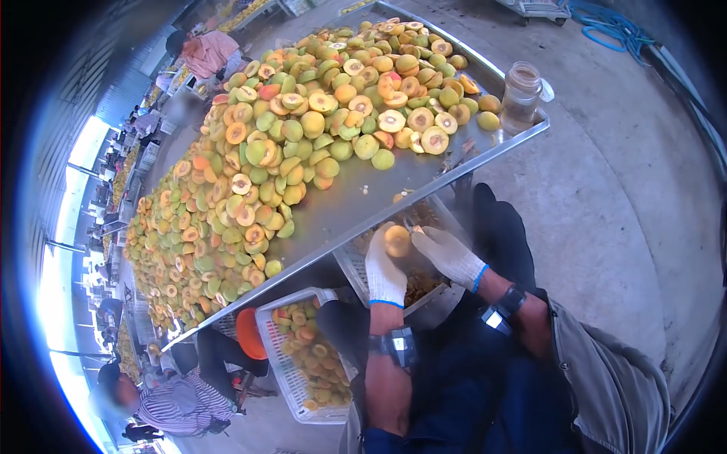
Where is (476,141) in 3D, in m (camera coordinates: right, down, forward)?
(0.238, -0.241, 0.541)

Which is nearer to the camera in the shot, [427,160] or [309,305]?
[427,160]

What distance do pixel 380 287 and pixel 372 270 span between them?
0.108 feet

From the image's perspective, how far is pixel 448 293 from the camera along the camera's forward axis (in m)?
0.892

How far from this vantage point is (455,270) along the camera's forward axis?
37.4 cm

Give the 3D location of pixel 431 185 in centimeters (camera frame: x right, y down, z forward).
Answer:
(10.1, -10.7, 49.6)

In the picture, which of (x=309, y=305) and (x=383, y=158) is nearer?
(x=383, y=158)

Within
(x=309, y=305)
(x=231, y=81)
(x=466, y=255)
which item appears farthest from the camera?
(x=309, y=305)

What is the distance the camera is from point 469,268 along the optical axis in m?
0.367

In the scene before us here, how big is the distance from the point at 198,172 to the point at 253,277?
392mm

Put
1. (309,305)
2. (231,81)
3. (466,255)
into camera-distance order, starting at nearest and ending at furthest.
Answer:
(466,255), (231,81), (309,305)

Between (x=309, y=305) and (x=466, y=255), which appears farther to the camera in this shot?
(x=309, y=305)

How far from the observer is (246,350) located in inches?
34.48

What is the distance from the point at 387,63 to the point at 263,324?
1038 mm

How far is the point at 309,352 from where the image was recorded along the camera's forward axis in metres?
0.810

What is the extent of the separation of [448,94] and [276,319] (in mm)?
1056

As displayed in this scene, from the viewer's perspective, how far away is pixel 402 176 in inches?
23.18

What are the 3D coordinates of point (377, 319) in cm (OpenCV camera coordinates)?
(-1.3, 15.3, 39.9)

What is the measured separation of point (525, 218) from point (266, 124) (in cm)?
102.4

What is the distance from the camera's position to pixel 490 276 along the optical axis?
0.356 m

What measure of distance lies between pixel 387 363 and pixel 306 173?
0.535m

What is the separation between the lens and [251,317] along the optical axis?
0.884 m

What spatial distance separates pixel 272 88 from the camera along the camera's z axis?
481 mm
